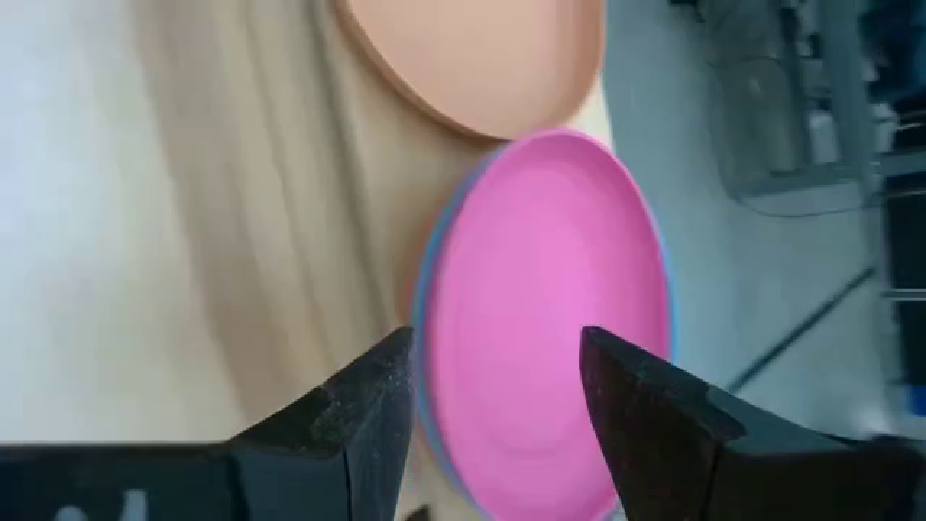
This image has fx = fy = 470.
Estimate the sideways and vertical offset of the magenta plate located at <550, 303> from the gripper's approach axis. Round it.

4 cm to the right, 5 cm down

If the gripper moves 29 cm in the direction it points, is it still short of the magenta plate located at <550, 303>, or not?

No

